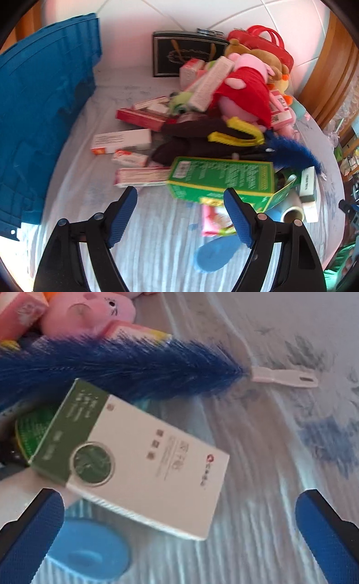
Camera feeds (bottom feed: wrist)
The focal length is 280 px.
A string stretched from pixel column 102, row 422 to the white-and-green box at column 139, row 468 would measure 42 mm.
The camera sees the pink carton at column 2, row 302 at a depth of 213 mm.
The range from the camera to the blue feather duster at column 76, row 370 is 214 mm.
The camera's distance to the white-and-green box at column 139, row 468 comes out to 199 mm.
